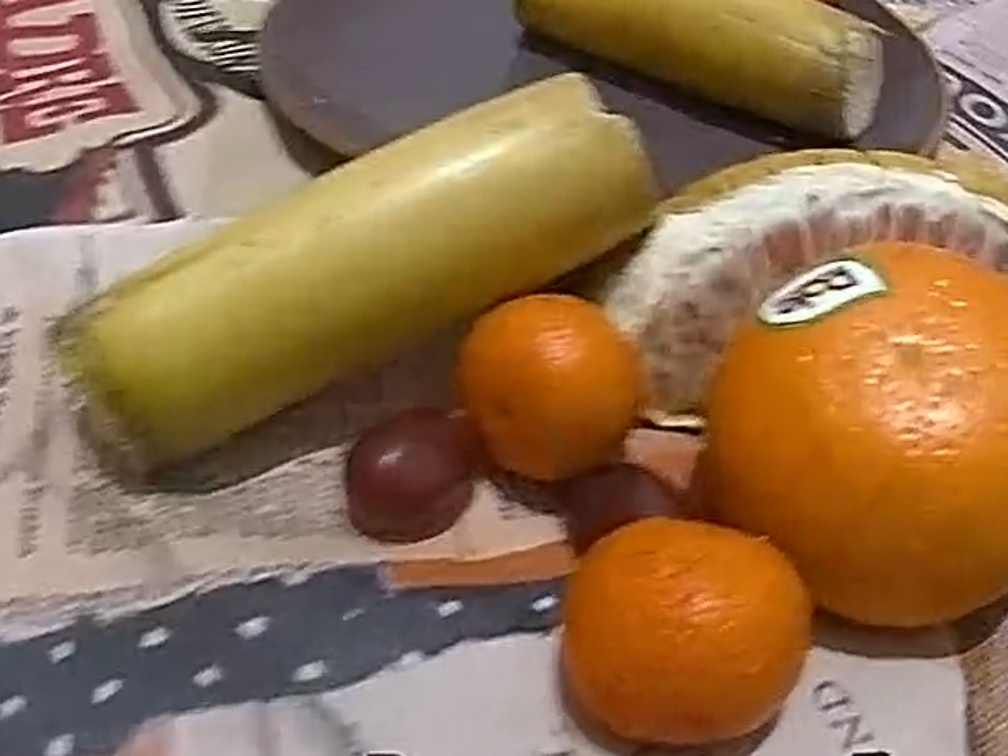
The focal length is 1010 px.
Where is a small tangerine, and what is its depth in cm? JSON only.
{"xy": [683, 632], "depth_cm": 13.5}
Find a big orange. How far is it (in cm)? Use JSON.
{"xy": [900, 438], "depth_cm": 14.6}
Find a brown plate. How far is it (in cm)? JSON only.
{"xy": [401, 26], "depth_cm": 26.4}
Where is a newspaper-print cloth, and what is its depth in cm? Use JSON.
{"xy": [108, 518], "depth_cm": 15.8}
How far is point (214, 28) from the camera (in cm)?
26.3
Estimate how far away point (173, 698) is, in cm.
14.0
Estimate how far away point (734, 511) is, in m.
0.162
